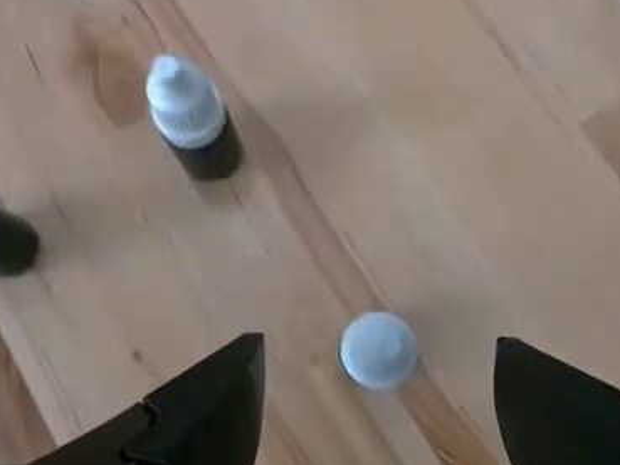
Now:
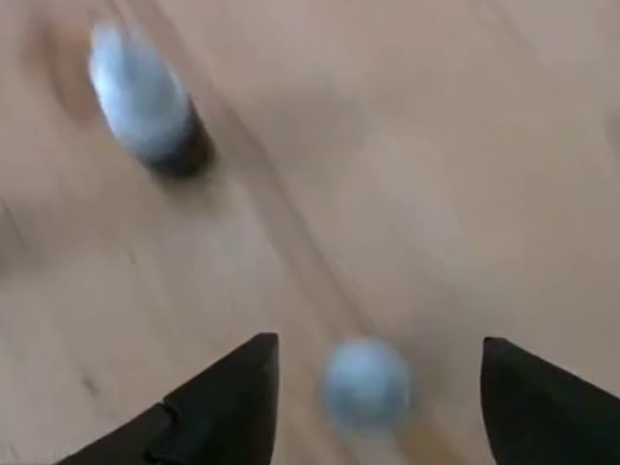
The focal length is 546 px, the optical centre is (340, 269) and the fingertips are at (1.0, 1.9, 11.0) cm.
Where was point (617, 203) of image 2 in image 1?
[597, 198]
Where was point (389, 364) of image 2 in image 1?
[399, 336]
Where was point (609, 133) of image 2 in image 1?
[588, 134]
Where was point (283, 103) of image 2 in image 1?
[299, 104]
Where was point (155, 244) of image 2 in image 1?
[192, 235]
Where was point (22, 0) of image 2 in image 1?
[66, 19]
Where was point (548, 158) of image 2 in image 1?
[535, 156]
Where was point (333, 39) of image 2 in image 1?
[342, 45]
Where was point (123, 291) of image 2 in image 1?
[165, 276]
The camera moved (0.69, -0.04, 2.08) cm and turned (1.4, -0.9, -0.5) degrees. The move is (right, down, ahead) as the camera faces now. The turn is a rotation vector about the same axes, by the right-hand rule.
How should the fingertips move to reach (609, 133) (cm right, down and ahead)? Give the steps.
In image 1: (588, 134)
Lens distortion: small, but the shift is too small to rely on once the turn is undone
Depth ≈ 15.1 cm
Right of the camera = (x − centre x) × depth / focal length = (609 − 340) × 15.1 / 546 = 7.4 cm
Down from the camera = (y − centre y) × depth / focal length = (133 − 269) × 15.1 / 546 = -3.8 cm
From the fingertips = (right, down, depth) − fingertips = (7.4, -3.8, 15.1) − (1.0, 1.9, 11.0) = (6.4, -5.7, 4.1) cm
Would closing now pinch that exact spot? no
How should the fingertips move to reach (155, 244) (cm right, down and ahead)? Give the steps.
In image 1: (192, 235)
Lens distortion: small
Corrected for the turn = (192, 235) rotated by (-1.4, 0.9, 0.5) degrees = (202, 247)
Parallax in x = 202 − 155 = 47 px
Pixels from centre = 202 − 340 = -138 px
Depth = (focal length × move right − pixels from centre × move ahead) / parallax = (546 × 0.69 − (-138) × 2.08) / 47 = (376.74 − (-287.04)) / 47 = 663.78 / 47 = 14.1 cm
Right of the camera = (x − centre x) × depth / focal length = (155 − 340) × 14.1 / 546 = -4.8 cm
Down from the camera = (y − centre y) × depth / focal length = (244 − 269) × 14.1 / 546 = -0.6 cm
From the fingertips = (right, down, depth) − fingertips = (-4.8, -0.6, 14.1) − (1.0, 1.9, 11.0) = (-5.8, -2.5, 3.1) cm
Would closing now pinch that exact spot? no
